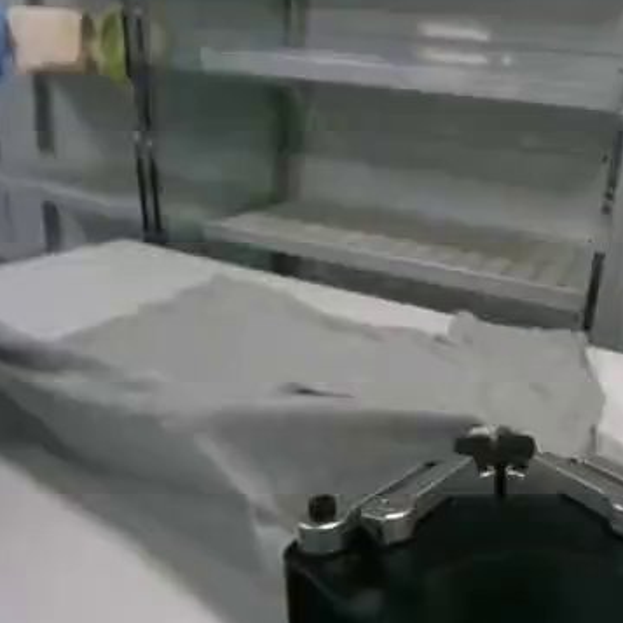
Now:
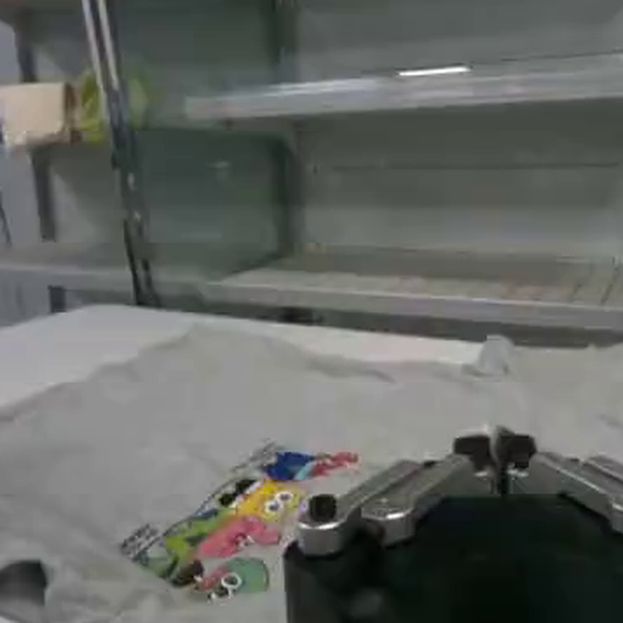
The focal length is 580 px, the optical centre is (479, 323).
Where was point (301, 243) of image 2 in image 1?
[296, 190]
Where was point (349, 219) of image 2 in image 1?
[343, 173]
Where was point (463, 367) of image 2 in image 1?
[436, 336]
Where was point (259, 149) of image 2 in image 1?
[262, 96]
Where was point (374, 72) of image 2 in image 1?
[378, 40]
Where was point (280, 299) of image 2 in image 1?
[275, 245]
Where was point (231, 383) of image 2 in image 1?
[252, 329]
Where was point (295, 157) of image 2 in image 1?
[297, 109]
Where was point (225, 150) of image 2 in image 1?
[233, 98]
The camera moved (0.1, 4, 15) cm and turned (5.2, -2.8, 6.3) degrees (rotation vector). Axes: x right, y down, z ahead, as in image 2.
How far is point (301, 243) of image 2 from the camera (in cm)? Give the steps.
Same point in image 1: (296, 190)
Lens distortion: small
With the camera's turn undone = (296, 190) rotated by (-5.2, 2.8, -6.3) degrees = (319, 264)
Parallax in y = 264 − 243 = 21 px
Pixels from centre = 264 − 323 = -59 px
Depth = (focal length × move down − pixels from centre × move ahead) ÷ parallax = (580 × 4 − (-59) × 15) ÷ 21 = (2320 − (-885)) ÷ 21 = 3205 ÷ 21 = 152.6 cm
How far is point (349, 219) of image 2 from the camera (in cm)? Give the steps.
Same point in image 1: (343, 173)
Lens distortion: small
With the camera's turn undone = (343, 173) rotated by (-5.2, 2.8, -6.3) degrees = (362, 243)
Parallax in y = 243 − 219 = 24 px
Pixels from centre = 243 − 323 = -80 px
Depth = (focal length × move down − pixels from centre × move ahead) ÷ parallax = (580 × 4 − (-80) × 15) ÷ 24 = (2320 − (-1200)) ÷ 24 = 3520 ÷ 24 = 146.7 cm
